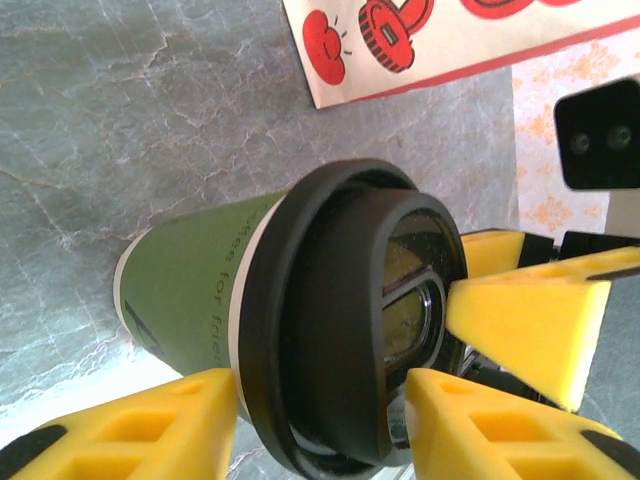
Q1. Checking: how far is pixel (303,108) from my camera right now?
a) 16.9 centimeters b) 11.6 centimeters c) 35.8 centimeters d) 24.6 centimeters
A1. d

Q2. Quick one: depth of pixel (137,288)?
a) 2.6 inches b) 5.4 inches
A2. b

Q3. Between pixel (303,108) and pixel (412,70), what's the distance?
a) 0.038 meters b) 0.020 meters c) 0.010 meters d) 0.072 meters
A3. d

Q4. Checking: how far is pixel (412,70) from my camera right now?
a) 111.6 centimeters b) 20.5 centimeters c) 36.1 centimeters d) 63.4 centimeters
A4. b

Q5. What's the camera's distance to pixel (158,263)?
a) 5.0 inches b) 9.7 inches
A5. a

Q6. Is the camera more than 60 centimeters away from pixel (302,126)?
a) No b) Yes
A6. a

